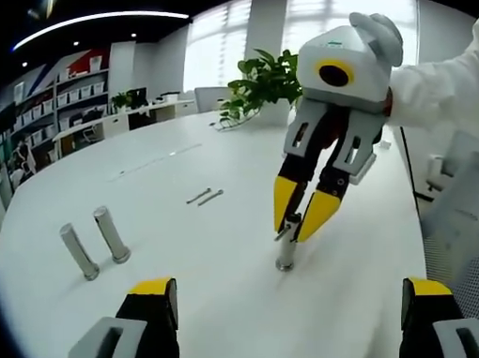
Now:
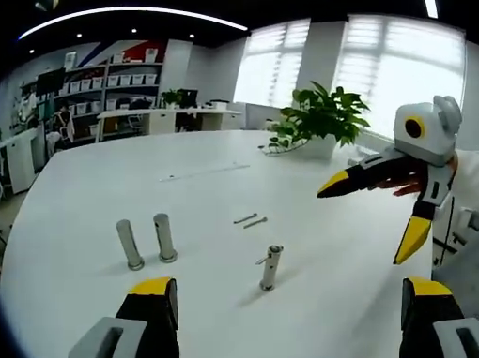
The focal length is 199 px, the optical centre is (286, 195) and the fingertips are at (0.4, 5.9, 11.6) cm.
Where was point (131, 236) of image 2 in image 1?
[77, 241]
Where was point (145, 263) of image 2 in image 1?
[100, 270]
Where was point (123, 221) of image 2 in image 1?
[65, 226]
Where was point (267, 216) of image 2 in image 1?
[222, 188]
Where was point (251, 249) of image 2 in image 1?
[207, 225]
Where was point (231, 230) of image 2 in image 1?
[184, 210]
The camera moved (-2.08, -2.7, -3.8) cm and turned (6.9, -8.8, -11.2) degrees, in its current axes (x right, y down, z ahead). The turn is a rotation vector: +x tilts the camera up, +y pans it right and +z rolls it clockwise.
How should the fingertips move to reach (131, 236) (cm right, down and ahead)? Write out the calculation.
In image 1: (77, 241)
Lens distortion: too large to triangulate
Depth by eye ≈ 17.7 cm
Right of the camera ≈ -18.0 cm
Down from the camera ≈ 4.8 cm
Offset = (right, down, depth) - fingertips = (-18.0, 4.8, 17.7) - (0.4, 5.9, 11.6) = (-18.4, -1.1, 6.1) cm
Between the fingers? no
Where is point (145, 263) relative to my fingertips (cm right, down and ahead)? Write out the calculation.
In image 1: (100, 270)
Lens distortion: too large to triangulate
Depth by eye ≈ 20.0 cm
Right of the camera ≈ -18.4 cm
Down from the camera ≈ 9.0 cm
Offset = (right, down, depth) - fingertips = (-18.4, 9.0, 20.0) - (0.4, 5.9, 11.6) = (-18.8, 3.1, 8.4) cm
Between the fingers? no
